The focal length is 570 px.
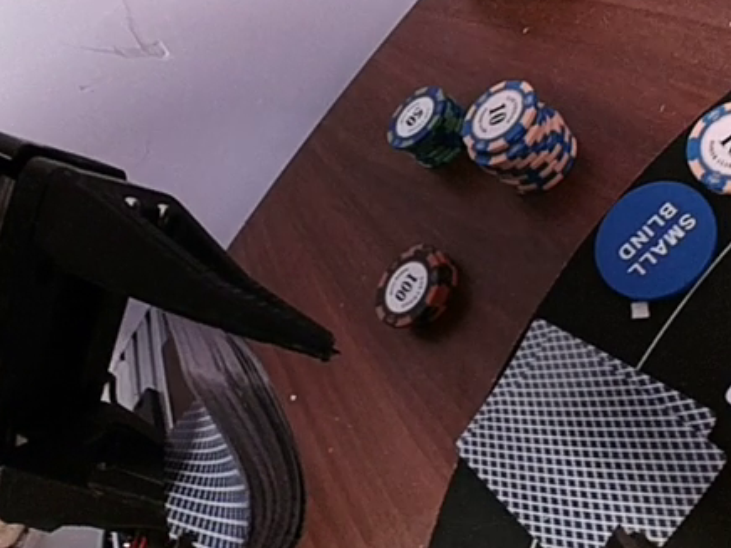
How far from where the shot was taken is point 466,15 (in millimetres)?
359

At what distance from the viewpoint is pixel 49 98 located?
42.4 cm

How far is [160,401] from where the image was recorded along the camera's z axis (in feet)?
1.481

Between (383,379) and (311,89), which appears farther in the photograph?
(311,89)

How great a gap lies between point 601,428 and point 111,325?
169 mm

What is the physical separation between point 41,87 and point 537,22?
1.301 feet

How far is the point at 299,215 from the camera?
404mm

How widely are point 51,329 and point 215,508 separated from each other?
0.237 feet

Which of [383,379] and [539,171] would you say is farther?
[383,379]

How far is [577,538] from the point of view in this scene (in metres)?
0.165

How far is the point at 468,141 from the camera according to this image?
25.1cm

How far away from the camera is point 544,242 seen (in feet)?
0.772

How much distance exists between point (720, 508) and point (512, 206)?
0.162 metres

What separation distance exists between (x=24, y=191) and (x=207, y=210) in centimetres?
41.3

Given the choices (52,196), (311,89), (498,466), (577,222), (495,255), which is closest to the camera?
(52,196)

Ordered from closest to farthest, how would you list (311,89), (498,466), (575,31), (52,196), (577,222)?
(52,196) < (498,466) < (577,222) < (575,31) < (311,89)

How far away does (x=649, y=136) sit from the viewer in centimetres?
21.5

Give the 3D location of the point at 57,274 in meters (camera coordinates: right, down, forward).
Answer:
(-0.082, 0.000, 0.137)

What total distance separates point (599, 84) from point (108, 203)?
0.738 feet

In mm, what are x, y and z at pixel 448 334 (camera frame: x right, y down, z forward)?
(37, 27, 254)

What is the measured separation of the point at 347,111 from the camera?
0.420 m

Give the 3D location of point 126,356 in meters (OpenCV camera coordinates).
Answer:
(-0.251, 0.086, 0.558)

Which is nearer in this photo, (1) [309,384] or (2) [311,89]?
(1) [309,384]
